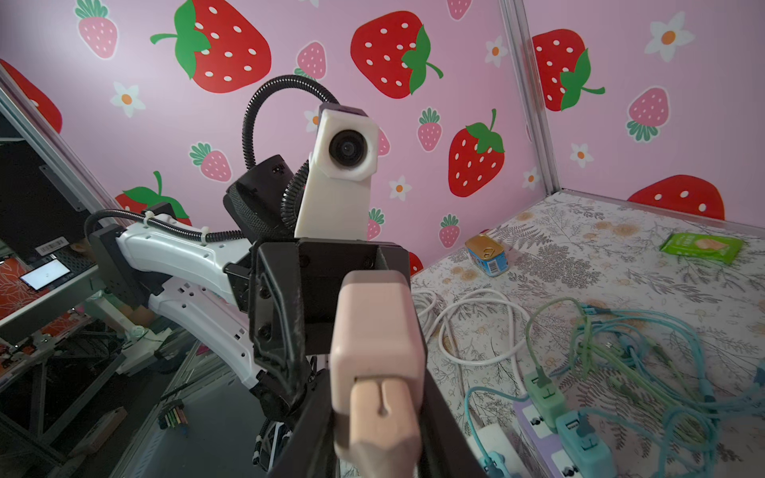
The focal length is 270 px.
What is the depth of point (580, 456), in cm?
23.7
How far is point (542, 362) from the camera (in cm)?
39.4
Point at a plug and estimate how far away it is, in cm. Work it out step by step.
Location: (548, 399)
Edges: (535, 407), (561, 392)
Size in pixels = sqrt((561 - 535)^2 + (407 - 392)^2) = 30 px
True size ≈ 3.0 cm
Distance = focal length * true size / size in pixels = 270 * 3.0 / 30 = 27.0 cm
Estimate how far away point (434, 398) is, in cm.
7.7
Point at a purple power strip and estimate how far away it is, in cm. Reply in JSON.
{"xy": [554, 460], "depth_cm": 27.8}
